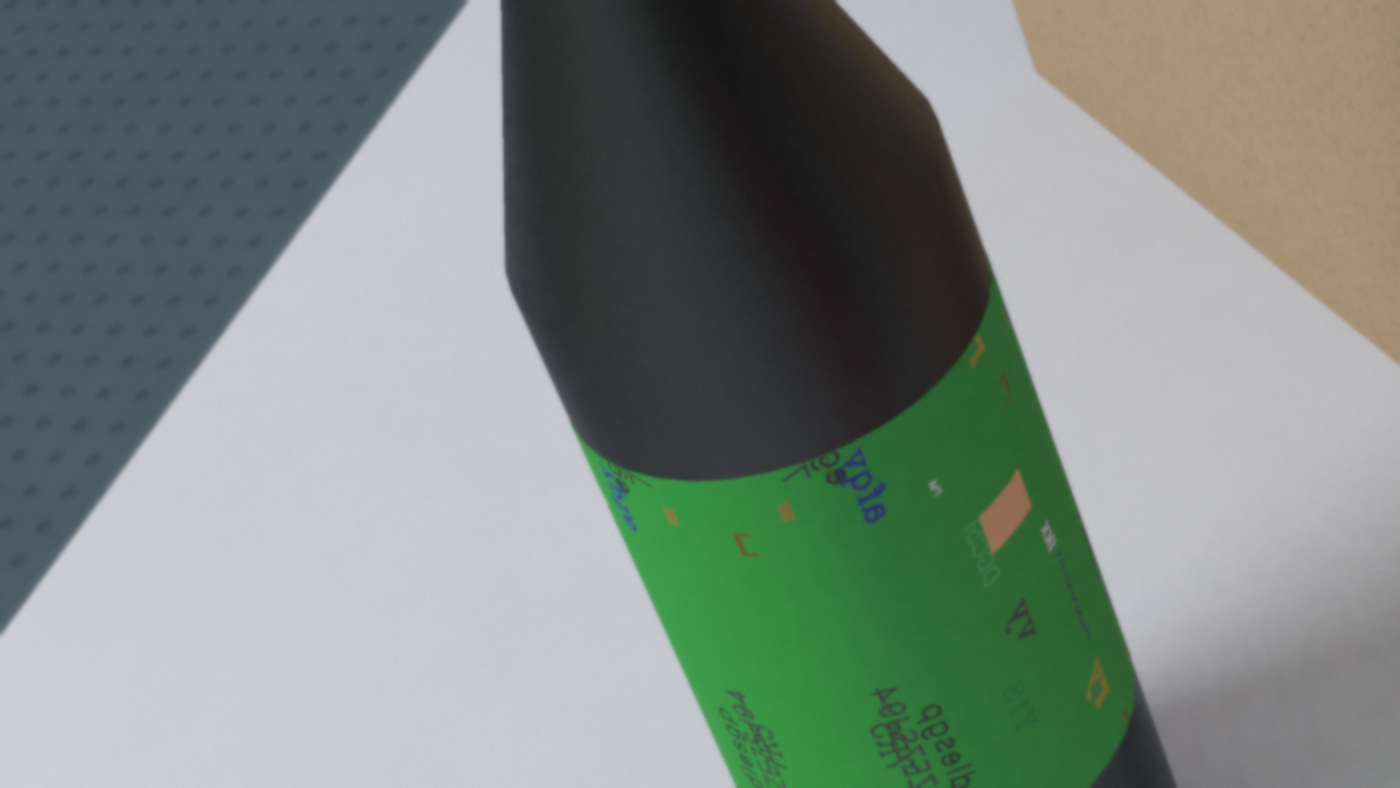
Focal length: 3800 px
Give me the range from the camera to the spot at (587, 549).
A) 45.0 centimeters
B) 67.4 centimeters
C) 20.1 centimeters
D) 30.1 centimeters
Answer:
B
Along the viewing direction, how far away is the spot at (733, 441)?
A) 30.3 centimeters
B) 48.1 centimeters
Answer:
B
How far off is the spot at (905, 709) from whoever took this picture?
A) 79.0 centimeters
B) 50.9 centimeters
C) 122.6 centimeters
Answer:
B
